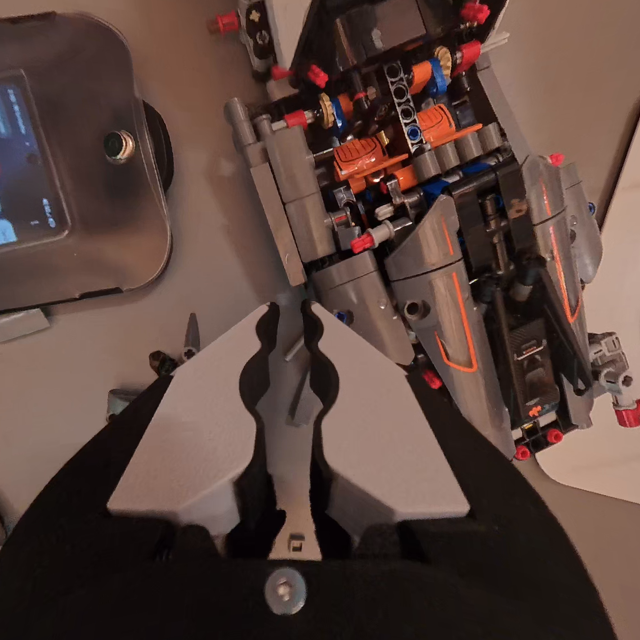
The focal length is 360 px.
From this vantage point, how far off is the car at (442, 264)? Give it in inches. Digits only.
5.0
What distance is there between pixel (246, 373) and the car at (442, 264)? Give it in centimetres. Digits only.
7.6
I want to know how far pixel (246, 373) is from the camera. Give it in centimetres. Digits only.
9.4
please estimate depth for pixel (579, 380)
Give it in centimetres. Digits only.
14.5
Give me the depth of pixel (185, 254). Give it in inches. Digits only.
6.6
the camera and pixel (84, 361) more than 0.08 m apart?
Yes
